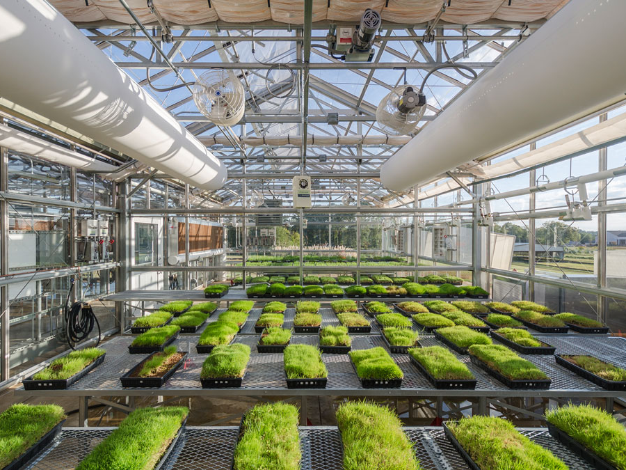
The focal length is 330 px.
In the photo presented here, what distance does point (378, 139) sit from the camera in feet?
18.9

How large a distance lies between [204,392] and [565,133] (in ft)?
20.0

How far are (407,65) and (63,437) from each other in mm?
4052

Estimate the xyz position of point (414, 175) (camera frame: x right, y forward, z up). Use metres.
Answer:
(1.33, 4.34, 0.79)

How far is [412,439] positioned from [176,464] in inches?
50.4

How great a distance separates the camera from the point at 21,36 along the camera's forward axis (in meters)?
1.73

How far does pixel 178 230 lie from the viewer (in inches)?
332

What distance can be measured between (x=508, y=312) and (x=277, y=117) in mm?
4289

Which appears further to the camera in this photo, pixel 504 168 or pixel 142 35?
pixel 504 168

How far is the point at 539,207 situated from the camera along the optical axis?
18.3ft

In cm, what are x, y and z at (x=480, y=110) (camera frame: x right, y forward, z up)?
(132, 261, 98)

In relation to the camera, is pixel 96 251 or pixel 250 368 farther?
pixel 96 251

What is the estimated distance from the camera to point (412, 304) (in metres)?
4.63

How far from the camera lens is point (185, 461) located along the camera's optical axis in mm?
1643

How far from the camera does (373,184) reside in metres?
9.75

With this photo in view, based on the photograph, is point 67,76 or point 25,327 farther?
point 25,327

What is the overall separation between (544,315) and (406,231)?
15.1 ft

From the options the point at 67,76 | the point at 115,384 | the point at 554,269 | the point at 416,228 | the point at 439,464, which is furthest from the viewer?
the point at 416,228

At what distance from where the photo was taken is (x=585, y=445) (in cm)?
170

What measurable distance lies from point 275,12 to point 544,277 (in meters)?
5.58

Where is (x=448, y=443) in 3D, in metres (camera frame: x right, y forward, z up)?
(0.75, 1.83, -1.15)

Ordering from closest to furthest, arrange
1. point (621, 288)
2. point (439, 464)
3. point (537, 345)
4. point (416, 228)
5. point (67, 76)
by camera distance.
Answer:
point (439, 464)
point (67, 76)
point (537, 345)
point (621, 288)
point (416, 228)

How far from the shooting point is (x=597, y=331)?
3.70 m
